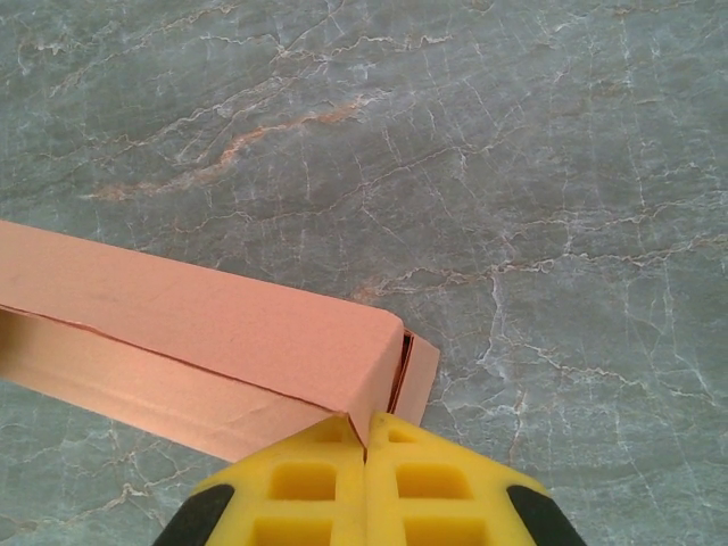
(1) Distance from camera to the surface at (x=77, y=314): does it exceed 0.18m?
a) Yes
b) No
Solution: b)
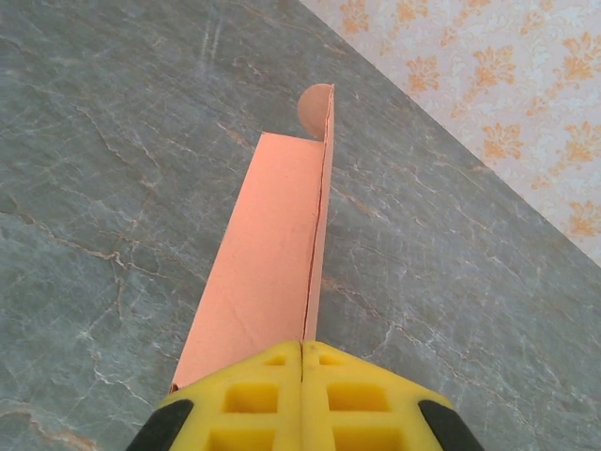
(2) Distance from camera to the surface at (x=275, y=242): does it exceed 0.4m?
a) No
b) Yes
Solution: a)
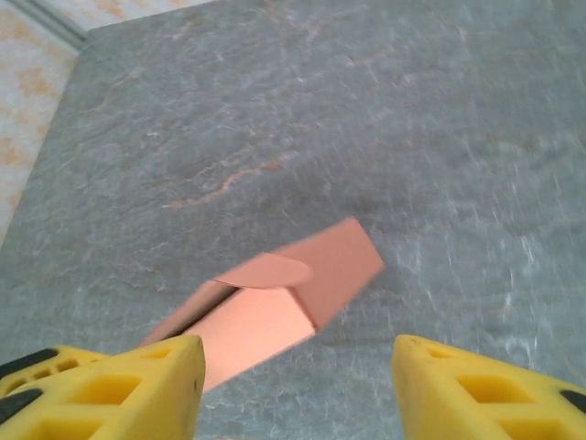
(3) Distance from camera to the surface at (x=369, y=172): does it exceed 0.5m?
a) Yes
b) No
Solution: b)
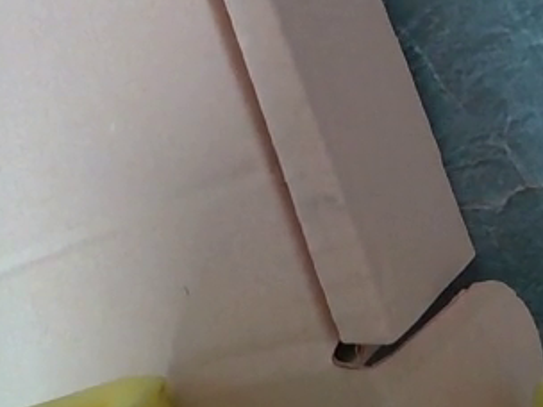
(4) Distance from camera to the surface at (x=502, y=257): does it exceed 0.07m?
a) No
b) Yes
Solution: b)
